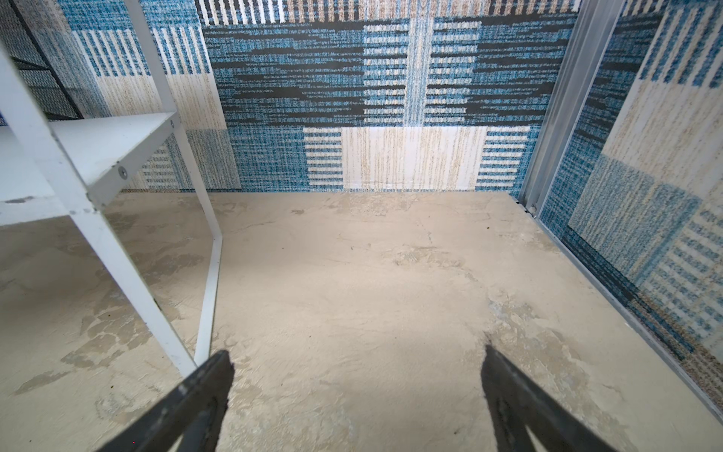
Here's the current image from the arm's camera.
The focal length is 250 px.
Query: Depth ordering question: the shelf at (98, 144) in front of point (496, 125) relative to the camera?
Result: yes
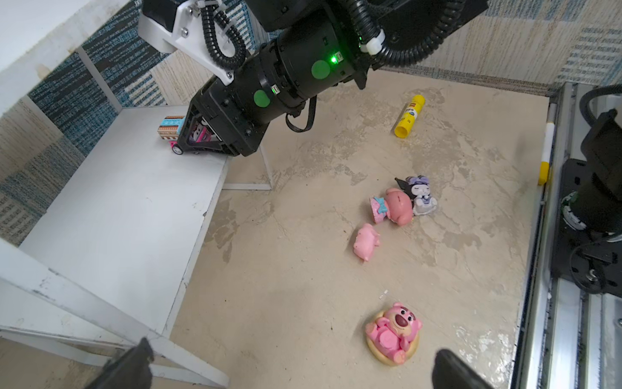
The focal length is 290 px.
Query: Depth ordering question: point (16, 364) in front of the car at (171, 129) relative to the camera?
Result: no
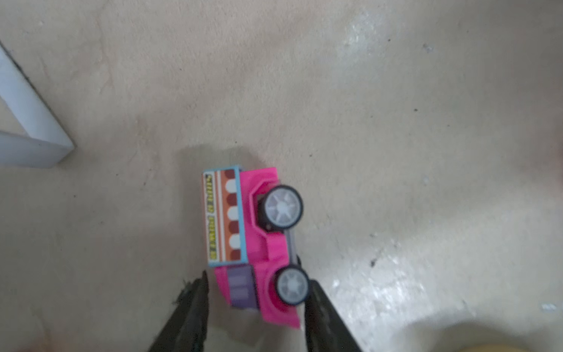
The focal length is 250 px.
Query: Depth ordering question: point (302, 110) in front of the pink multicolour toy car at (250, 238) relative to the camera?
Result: no
